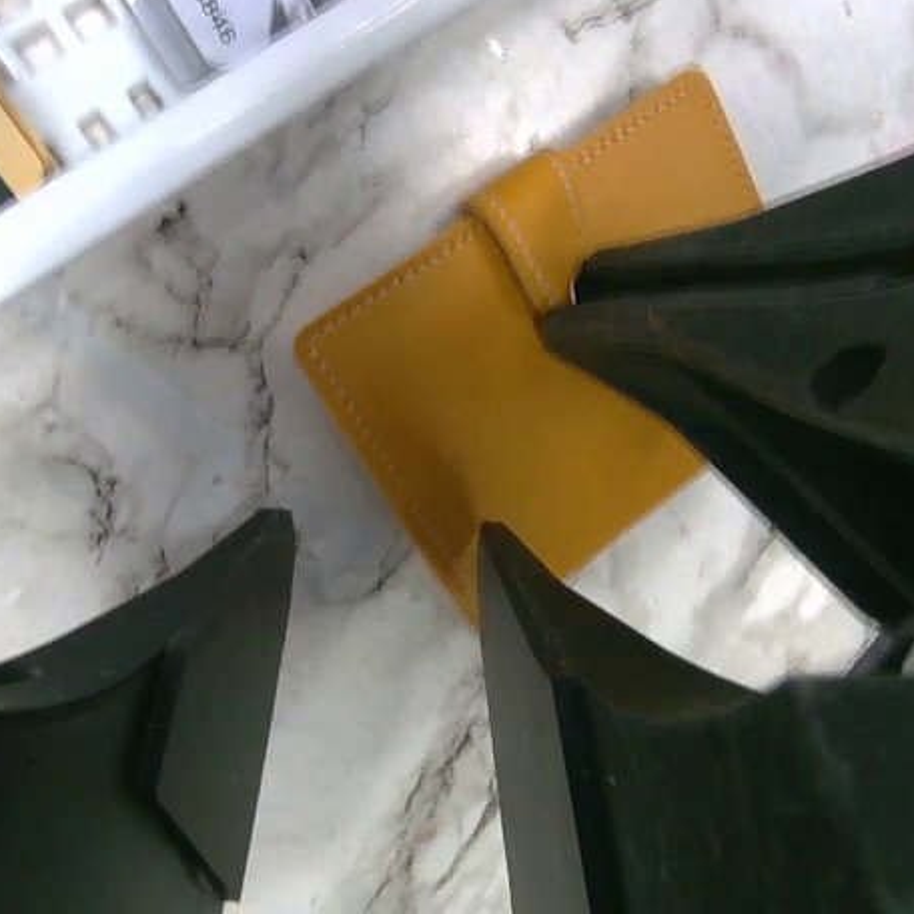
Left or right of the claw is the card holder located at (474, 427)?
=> right
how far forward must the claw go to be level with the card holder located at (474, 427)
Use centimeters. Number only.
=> 2.3
